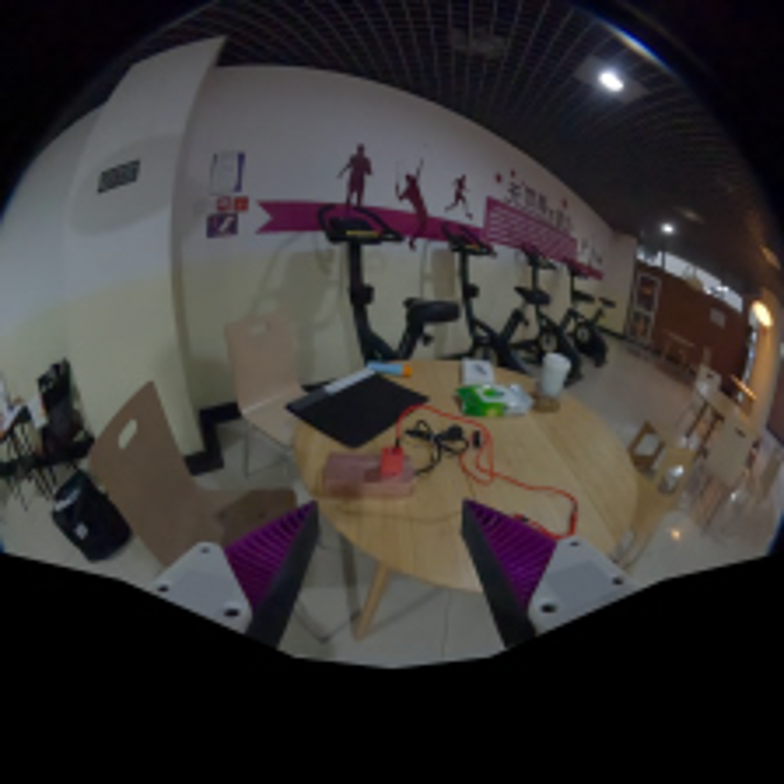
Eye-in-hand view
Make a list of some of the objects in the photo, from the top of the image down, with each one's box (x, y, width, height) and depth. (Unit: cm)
1. wooden chair: [224, 312, 80, 164], 137.8 cm
2. white cup: [539, 354, 31, 45], 82.8 cm
3. wooden chair: [88, 382, 210, 185], 72.8 cm
4. green tissue pack: [455, 385, 77, 31], 80.7 cm
5. black cable: [406, 420, 63, 56], 65.9 cm
6. red charger: [382, 448, 20, 32], 52.3 cm

